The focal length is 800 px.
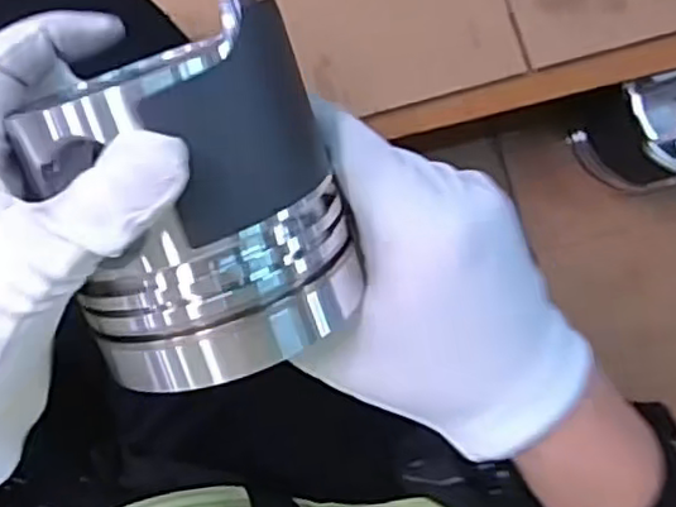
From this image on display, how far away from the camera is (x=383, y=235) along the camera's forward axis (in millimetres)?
269

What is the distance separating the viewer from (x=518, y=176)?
2.166 ft

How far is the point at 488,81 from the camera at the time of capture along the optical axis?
0.532 m

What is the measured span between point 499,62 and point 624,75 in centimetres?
8.5

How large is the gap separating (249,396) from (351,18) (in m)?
0.251

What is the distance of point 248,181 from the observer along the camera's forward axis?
246 millimetres

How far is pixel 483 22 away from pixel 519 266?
0.286m

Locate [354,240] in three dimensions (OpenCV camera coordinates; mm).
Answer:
(4, -5, 282)

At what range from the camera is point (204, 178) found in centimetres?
23.4

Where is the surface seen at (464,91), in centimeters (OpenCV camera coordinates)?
(8.0, -10.7, 53.1)

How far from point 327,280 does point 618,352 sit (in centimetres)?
47.7

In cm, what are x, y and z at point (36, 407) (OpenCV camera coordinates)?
(-10.7, 5.4, 27.4)

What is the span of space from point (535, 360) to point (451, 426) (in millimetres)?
36

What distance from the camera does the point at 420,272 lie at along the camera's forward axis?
0.878ft

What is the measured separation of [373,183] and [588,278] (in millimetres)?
452

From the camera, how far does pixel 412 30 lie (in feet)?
1.721

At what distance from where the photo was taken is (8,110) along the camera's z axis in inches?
9.75

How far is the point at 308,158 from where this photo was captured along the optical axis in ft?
0.865
